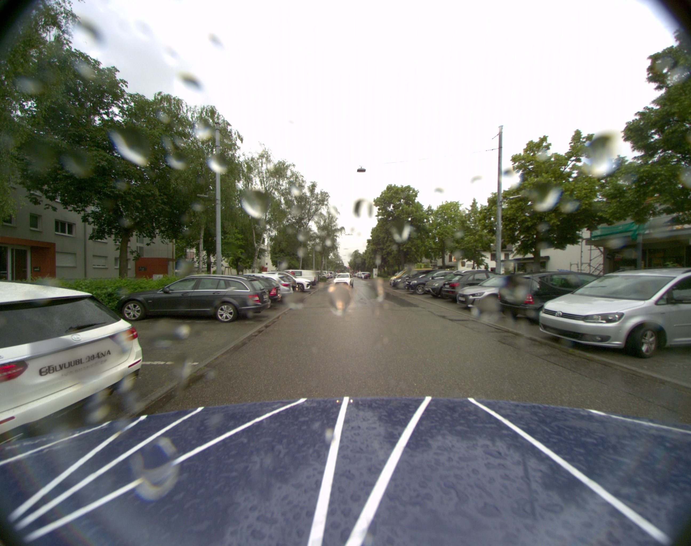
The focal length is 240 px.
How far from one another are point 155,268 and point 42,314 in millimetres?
35676

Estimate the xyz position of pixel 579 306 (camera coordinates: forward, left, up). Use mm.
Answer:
(5258, -5041, -676)

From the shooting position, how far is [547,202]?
55.4 ft

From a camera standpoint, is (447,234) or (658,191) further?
(447,234)

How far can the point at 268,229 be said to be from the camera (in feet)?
112

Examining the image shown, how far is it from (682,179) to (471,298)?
1145 centimetres

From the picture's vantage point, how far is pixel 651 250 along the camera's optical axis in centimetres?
1668

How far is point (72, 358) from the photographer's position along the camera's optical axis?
2.27 m

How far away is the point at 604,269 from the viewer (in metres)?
19.1

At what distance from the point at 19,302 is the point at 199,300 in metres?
4.91

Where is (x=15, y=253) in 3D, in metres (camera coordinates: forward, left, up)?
(14.24, 19.44, 1.29)

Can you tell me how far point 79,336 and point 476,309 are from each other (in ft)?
34.9

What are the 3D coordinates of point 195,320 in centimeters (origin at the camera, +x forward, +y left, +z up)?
(811, 508, -149)

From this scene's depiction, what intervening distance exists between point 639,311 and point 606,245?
19931mm

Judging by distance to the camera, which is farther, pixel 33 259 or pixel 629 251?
pixel 629 251

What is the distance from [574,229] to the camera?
55.4ft

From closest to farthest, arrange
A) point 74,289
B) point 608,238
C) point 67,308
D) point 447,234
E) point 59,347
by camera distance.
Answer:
point 59,347
point 67,308
point 74,289
point 608,238
point 447,234

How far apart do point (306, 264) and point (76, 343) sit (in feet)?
252

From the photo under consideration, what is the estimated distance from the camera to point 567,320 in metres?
5.05

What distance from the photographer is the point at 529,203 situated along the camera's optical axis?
1814 centimetres

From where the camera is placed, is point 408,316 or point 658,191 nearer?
point 408,316

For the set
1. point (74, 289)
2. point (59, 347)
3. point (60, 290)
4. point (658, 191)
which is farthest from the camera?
point (658, 191)

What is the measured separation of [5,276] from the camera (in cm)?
1499
